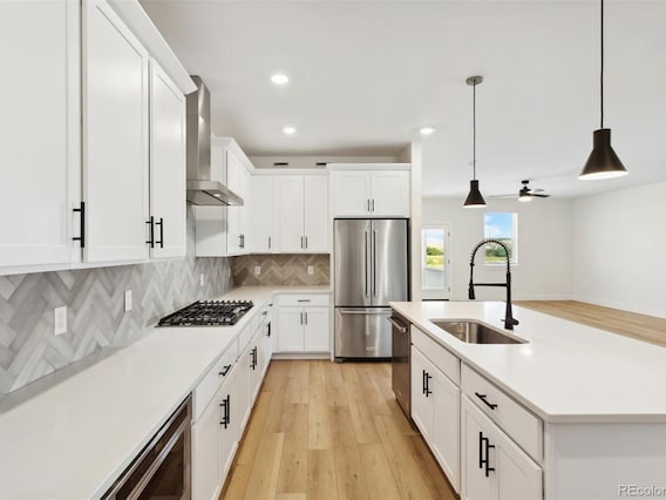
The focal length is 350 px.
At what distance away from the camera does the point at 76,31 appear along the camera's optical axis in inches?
42.7

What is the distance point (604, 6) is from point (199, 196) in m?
2.86

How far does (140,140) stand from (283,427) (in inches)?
90.7

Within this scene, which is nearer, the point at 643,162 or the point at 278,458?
the point at 278,458

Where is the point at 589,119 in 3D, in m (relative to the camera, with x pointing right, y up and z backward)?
(2.68, 1.37, -3.79)

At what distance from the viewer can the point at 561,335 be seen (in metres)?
2.04

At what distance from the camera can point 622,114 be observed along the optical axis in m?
3.64

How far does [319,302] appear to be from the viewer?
443cm

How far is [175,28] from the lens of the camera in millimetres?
2117

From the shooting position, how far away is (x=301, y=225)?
460 centimetres

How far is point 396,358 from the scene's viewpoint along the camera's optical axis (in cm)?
309

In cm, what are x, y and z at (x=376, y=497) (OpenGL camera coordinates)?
(25, -141, -200)

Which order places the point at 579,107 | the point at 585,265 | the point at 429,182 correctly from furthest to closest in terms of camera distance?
the point at 585,265 → the point at 429,182 → the point at 579,107

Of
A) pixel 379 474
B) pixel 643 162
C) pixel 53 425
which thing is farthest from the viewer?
pixel 643 162

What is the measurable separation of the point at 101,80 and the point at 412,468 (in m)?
2.62

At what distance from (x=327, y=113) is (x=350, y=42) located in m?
1.18

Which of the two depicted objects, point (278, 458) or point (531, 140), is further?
point (531, 140)

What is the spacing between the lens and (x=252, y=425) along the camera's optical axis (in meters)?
2.77

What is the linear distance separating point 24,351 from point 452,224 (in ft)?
29.9

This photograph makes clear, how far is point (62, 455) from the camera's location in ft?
2.81

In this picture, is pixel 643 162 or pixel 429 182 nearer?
pixel 643 162

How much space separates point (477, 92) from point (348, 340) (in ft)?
9.79

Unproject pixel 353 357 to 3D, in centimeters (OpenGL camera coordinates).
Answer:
(25, -133, -433)
